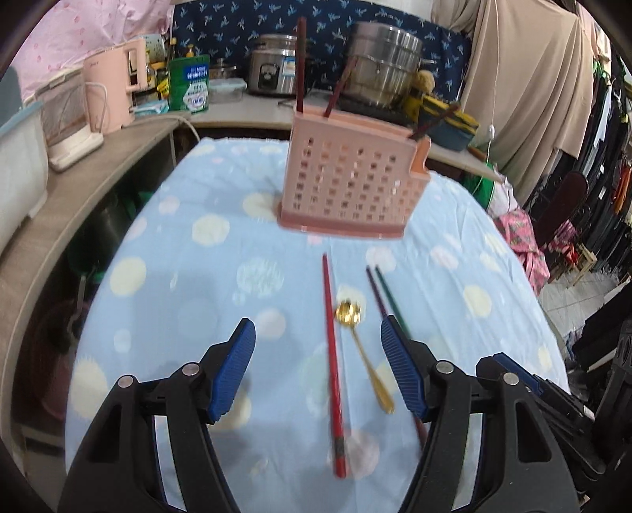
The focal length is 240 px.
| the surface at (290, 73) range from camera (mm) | 678 |
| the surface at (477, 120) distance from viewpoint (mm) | 876 |
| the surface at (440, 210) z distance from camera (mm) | 433 |
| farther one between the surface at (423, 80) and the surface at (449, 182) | surface at (423, 80) |
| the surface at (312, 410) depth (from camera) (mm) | 173 |
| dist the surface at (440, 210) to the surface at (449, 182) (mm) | 193 |
